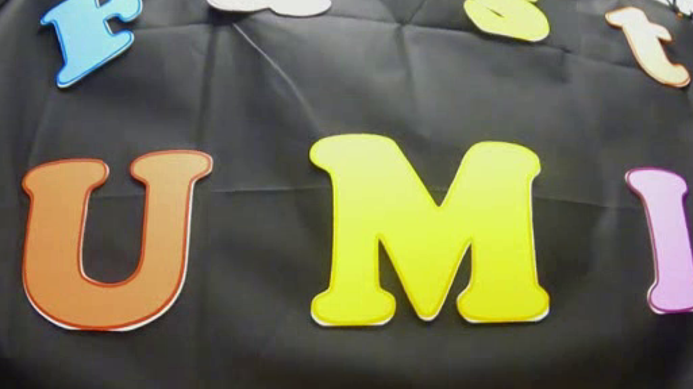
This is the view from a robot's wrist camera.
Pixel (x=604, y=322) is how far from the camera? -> ~0.568 m
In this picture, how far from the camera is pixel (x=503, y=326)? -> ~0.546 m
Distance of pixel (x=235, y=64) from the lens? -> ~0.676 m
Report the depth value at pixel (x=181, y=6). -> ~0.725 m
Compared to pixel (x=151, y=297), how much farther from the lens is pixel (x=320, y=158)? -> ~0.092 m
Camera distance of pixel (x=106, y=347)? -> ~0.489 m
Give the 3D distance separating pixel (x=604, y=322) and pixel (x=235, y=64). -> ~0.746 m
